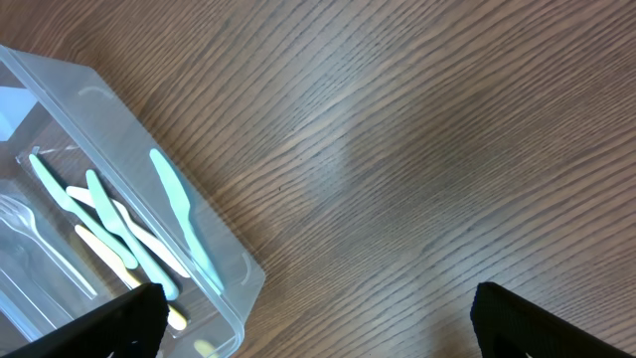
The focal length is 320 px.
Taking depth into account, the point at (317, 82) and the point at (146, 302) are 25 centimeters apart.
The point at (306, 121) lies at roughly 31 centimeters from the camera.
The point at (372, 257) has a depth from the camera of 33 centimeters.
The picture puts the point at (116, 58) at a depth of 33 centimeters.
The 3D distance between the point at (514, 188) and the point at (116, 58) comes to 41 centimeters.
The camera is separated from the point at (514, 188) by 29 centimeters.
